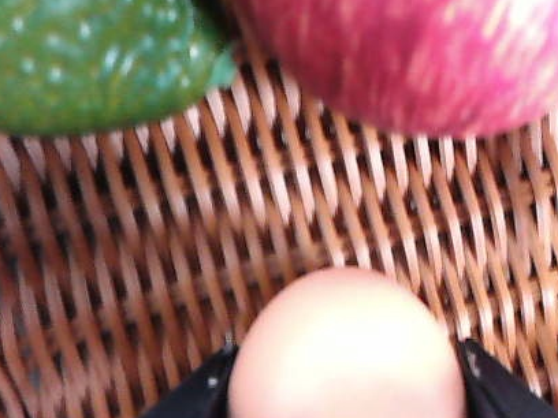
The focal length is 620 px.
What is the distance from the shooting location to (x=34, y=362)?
0.135 meters

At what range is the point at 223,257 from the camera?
13.5 cm

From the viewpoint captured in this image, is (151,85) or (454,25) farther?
(151,85)

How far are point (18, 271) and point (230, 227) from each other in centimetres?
4.3

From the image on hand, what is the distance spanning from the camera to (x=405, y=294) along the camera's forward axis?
103 millimetres

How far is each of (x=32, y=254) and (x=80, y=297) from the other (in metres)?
0.013

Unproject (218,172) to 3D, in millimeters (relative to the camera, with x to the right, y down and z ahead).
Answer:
(-12, -8, 131)

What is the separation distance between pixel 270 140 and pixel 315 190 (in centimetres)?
1.4

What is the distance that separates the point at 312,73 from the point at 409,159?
0.174ft

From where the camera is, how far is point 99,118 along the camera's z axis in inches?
3.89

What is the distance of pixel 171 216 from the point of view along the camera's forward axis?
0.134 meters

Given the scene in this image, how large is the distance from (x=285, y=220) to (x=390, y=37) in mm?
67

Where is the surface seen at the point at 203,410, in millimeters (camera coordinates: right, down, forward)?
(-12, 32, 99)

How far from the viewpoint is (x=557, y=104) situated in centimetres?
8.4

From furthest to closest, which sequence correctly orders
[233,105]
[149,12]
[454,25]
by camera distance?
1. [233,105]
2. [149,12]
3. [454,25]

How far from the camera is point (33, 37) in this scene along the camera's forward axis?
0.086m

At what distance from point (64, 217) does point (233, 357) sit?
0.148 feet

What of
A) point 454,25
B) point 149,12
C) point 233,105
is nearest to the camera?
point 454,25

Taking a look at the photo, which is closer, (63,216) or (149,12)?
(149,12)

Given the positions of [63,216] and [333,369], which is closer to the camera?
[333,369]

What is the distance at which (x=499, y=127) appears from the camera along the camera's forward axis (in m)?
0.087

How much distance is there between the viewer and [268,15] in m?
0.085

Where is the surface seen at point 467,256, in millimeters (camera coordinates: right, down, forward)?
(42, 11, 135)
